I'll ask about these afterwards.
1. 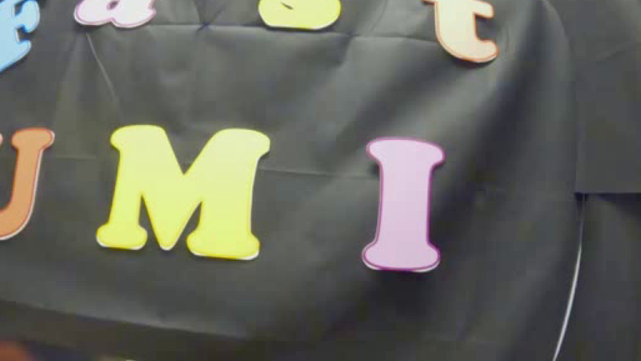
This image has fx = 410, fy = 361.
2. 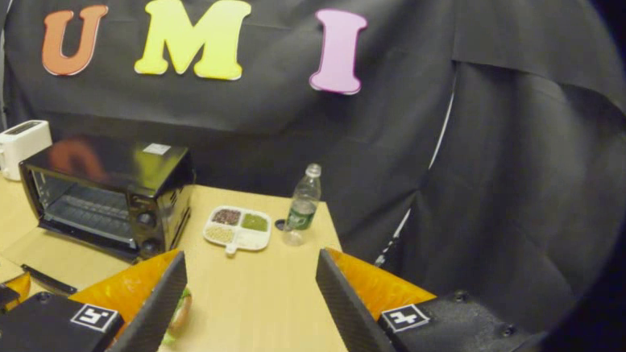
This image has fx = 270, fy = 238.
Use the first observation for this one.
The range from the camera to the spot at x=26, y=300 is 680 millimeters.
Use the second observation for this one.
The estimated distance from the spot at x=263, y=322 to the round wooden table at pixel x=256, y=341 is 46 millimeters.
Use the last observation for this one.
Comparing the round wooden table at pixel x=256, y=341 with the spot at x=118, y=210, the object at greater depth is the spot at x=118, y=210.
